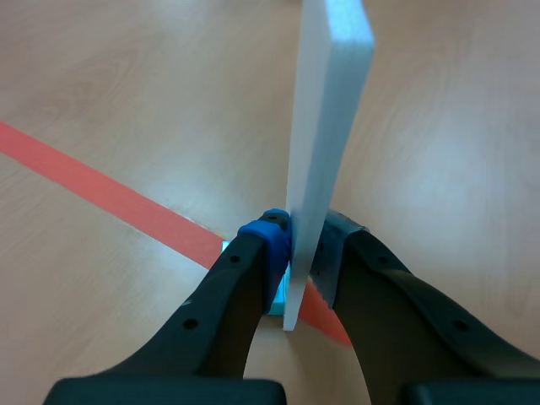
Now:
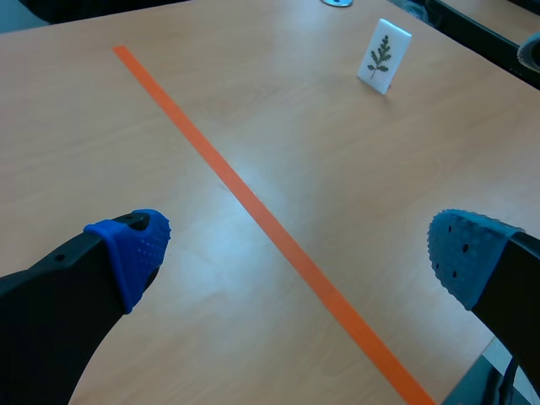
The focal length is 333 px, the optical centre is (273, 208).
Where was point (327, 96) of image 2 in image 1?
[243, 23]
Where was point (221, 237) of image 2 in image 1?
hidden
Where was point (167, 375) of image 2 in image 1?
out of view
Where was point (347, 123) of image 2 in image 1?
[289, 50]
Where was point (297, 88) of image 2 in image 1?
[193, 25]
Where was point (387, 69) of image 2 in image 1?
out of view
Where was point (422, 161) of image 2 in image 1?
[420, 67]
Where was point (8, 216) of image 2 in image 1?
out of view
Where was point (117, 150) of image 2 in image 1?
out of view
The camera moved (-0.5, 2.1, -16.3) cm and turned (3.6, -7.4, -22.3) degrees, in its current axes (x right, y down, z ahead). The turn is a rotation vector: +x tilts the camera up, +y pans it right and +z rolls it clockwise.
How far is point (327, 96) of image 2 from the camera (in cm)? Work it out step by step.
Same point in image 1: (243, 23)
Lens distortion: small
Without the rotation = (243, 23) rotated by (-3.6, 7.4, 22.3) degrees = (352, 58)
Disparity in y = 58 − 96 = -38 px
Pixels from centre = 58 − 208 = -150 px
Depth = (focal length × move down − pixels from centre × move ahead) ÷ disparity = (333 × 2.1 − (-150) × (-16.3)) ÷ (-38) = (699.3 − 2445) ÷ (-38) = -1745.7 ÷ (-38) = 45.9 cm
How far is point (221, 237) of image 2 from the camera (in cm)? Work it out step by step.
Same point in image 1: hidden, so can't triangulate
Estimated depth ≈ 32.1 cm
